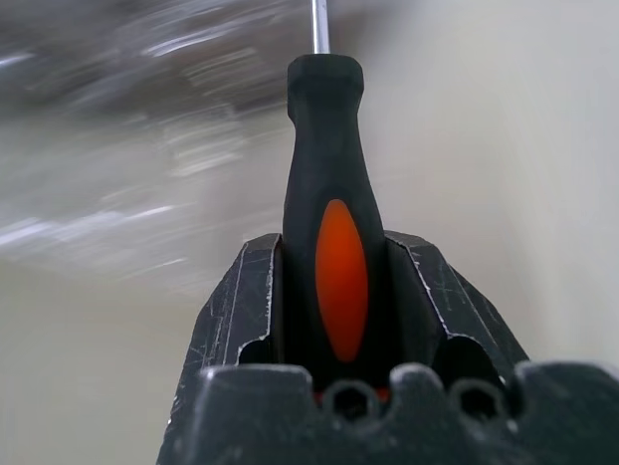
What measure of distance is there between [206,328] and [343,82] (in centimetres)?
6.2

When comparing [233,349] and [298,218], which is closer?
[233,349]

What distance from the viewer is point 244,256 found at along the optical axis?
0.078 m

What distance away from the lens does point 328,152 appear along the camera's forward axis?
0.084 m

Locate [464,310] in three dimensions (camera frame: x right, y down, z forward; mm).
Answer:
(25, 13, 64)

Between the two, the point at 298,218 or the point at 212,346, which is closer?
the point at 212,346

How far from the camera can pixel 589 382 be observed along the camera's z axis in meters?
0.062

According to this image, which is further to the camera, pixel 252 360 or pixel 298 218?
pixel 298 218

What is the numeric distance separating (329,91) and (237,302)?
5.2 centimetres

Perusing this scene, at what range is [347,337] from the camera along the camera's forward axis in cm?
7.1

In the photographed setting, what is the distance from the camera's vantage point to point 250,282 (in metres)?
0.070

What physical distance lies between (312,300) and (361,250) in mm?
14

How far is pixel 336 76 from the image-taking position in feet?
0.296

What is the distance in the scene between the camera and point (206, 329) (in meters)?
0.063

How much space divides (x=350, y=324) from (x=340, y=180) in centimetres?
2.9

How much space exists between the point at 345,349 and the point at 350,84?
5.9 cm

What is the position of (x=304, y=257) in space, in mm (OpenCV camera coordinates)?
(-1, 5, 76)

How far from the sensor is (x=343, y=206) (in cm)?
8.0

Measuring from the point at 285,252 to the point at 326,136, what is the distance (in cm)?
2.7

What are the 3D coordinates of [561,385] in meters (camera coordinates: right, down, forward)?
(0.039, 0.024, 0.061)

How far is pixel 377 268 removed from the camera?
79 millimetres
